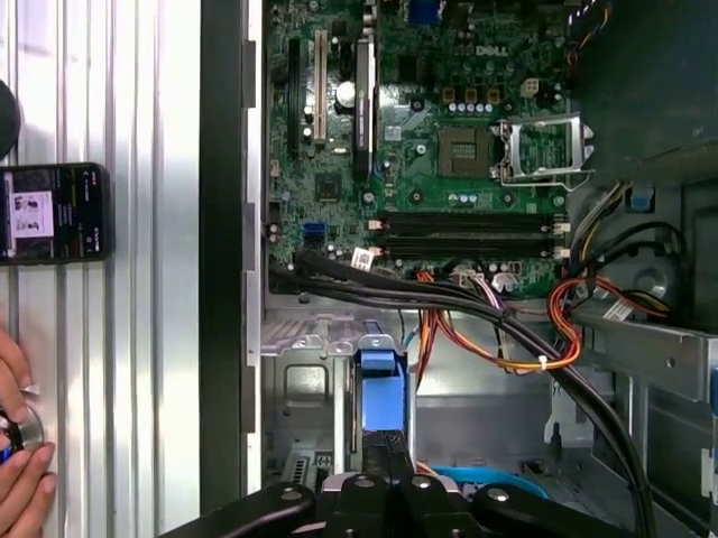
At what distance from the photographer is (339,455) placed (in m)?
0.223

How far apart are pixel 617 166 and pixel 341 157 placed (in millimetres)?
203

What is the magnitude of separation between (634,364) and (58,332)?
43.5 cm

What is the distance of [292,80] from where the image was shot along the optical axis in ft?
1.151

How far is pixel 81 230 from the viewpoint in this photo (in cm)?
35.4

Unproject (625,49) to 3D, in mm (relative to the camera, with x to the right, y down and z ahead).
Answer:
(183, -154, 301)

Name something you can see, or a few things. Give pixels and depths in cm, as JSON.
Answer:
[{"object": "phone", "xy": [55, 214], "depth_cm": 35.4}]

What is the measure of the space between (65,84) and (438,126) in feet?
1.020

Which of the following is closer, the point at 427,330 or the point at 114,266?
the point at 427,330

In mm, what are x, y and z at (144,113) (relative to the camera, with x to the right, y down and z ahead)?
(-180, -134, 368)

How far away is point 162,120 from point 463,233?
0.267 m

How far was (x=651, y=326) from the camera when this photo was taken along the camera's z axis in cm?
25.9

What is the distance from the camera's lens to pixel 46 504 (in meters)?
0.361

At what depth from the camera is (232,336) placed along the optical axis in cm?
20.1

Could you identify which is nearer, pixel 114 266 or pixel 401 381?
pixel 401 381

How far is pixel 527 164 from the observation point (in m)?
0.363

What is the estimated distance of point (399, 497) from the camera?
0.368 feet
